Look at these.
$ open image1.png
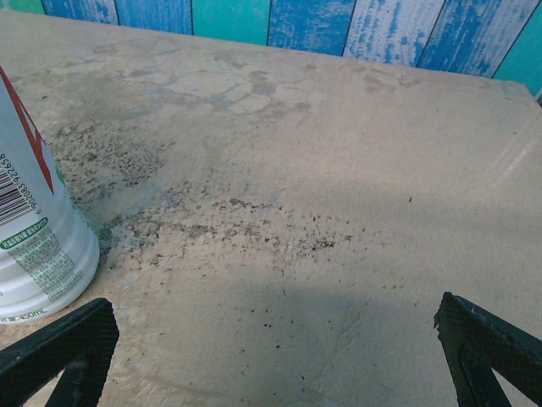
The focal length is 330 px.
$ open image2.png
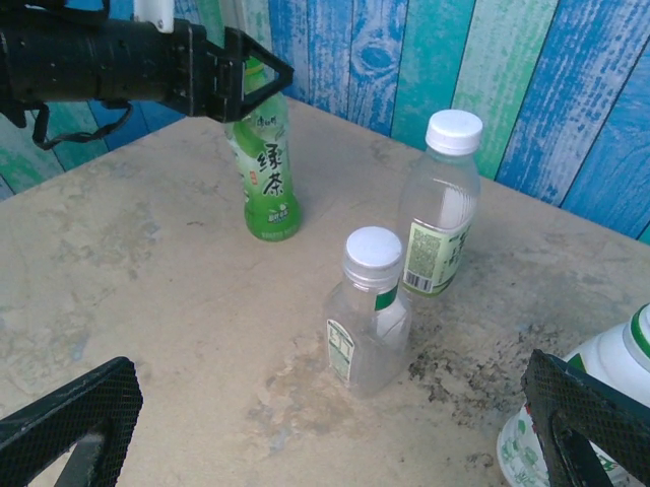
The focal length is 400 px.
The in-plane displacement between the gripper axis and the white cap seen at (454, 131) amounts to 3.5 inches to the right and 0.4 inches up.
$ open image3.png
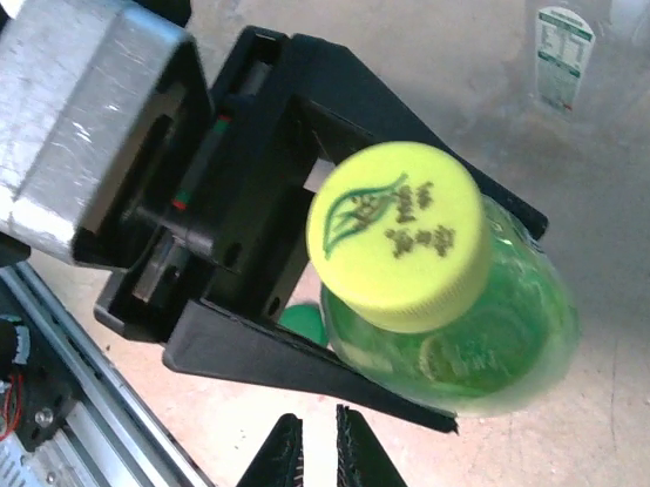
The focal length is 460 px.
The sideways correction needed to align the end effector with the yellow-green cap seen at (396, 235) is 0.5 inches to the right.
